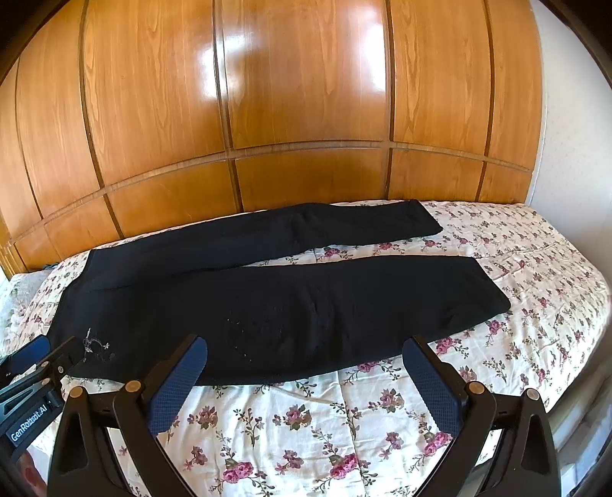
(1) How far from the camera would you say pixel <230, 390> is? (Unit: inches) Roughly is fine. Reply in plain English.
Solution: The picture puts pixel <230, 390> at a depth of 9in.
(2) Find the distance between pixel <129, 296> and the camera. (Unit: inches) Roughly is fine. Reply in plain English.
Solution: Seen from the camera, pixel <129, 296> lies at a depth of 13in.
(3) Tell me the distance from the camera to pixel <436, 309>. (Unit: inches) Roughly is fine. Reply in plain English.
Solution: The picture puts pixel <436, 309> at a depth of 11in.
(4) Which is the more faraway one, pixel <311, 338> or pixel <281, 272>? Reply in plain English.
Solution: Of pixel <311, 338> and pixel <281, 272>, the camera is farther from pixel <281, 272>.
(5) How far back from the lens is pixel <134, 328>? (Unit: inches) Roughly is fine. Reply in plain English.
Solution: From the viewpoint of this photo, pixel <134, 328> is 11in away.
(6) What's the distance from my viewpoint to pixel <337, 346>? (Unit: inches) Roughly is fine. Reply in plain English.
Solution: The z-distance from the camera to pixel <337, 346> is 10in.
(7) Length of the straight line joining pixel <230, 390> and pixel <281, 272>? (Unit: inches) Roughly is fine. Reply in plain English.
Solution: Pixel <230, 390> and pixel <281, 272> sit about 7in from each other.
